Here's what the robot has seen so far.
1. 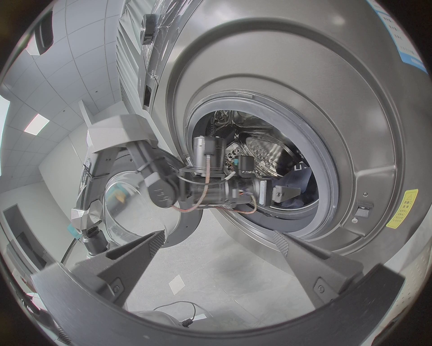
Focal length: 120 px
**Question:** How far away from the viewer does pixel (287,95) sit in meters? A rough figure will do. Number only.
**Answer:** 0.08

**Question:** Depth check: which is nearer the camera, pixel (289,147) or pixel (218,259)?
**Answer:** pixel (289,147)

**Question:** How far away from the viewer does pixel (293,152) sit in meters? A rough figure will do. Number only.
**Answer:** 0.37

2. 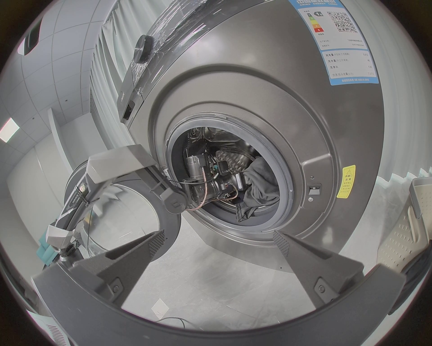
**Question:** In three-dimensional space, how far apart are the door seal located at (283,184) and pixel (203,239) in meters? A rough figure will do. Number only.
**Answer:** 0.59

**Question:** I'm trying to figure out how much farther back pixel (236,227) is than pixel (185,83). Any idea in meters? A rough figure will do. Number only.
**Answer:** 0.17

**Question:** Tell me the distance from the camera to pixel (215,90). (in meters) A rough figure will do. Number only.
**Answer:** 0.15

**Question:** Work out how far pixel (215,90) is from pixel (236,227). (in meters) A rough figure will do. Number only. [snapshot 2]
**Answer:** 0.34

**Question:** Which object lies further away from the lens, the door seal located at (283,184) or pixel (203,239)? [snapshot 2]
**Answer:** pixel (203,239)

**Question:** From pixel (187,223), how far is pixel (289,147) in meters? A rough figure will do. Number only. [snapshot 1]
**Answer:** 0.48

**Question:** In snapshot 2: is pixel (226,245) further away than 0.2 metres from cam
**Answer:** Yes.

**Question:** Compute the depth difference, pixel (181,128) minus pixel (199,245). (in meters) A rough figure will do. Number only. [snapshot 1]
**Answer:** -0.41

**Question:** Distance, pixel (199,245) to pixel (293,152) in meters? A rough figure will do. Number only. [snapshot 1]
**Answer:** 0.73

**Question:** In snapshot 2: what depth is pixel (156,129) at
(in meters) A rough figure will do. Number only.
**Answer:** 0.27

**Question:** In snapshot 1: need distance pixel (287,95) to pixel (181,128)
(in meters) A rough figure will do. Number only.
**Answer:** 0.24

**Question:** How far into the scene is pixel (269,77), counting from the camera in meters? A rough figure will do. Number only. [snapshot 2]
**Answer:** 0.10

